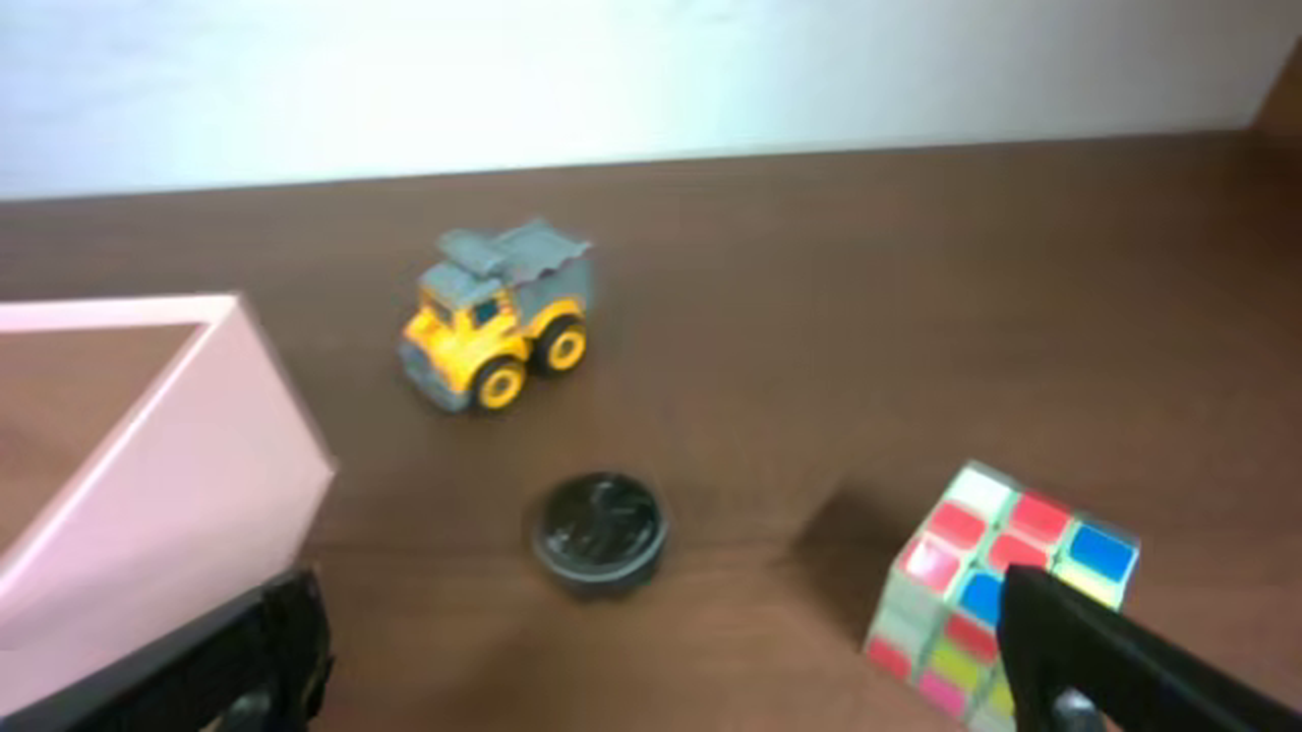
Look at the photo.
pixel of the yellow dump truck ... [499, 316]
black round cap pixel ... [601, 533]
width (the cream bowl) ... Cream bowl not found.
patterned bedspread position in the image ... Can't see any patterned bedspread.
